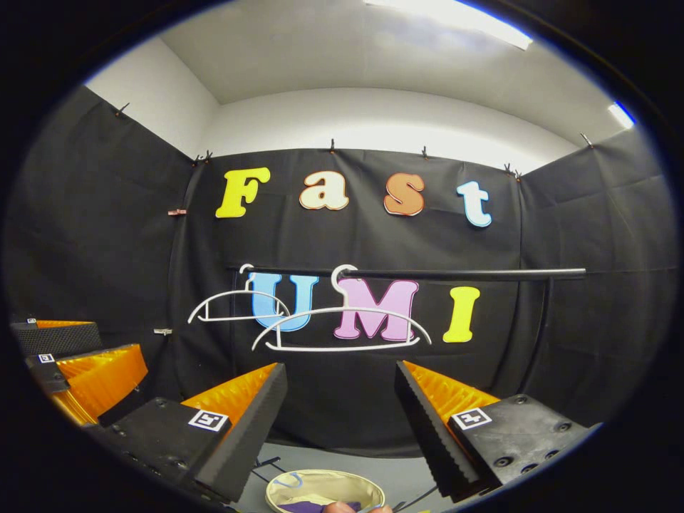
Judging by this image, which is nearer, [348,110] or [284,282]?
[284,282]

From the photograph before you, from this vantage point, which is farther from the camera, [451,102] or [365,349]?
[451,102]

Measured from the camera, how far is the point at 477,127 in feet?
4.765

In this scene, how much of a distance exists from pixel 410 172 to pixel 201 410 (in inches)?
49.28

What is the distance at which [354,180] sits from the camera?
3.526 feet

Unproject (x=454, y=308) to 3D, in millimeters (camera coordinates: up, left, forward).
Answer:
(-263, -503, 909)

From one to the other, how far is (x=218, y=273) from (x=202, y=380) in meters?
0.679

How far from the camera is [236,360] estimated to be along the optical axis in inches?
36.00

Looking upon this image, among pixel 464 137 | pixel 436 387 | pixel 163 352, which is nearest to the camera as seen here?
pixel 436 387

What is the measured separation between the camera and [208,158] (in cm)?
106.4

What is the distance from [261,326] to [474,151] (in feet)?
6.048

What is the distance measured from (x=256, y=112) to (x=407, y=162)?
1375mm

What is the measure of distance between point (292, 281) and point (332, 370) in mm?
484

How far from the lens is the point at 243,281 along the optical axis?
97.4 cm

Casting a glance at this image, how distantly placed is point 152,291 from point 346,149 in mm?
1351

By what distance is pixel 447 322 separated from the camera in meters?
0.899

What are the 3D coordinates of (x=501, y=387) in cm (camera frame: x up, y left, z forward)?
(-74.4, -81.3, 74.6)

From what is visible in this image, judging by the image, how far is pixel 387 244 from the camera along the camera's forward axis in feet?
3.281

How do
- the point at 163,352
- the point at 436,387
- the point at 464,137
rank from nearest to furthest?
1. the point at 436,387
2. the point at 163,352
3. the point at 464,137

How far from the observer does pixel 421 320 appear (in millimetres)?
907

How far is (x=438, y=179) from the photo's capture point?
1080 millimetres

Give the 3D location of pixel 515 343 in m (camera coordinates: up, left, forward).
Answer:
(-0.476, -0.860, 0.805)

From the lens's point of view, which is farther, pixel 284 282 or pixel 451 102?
pixel 451 102
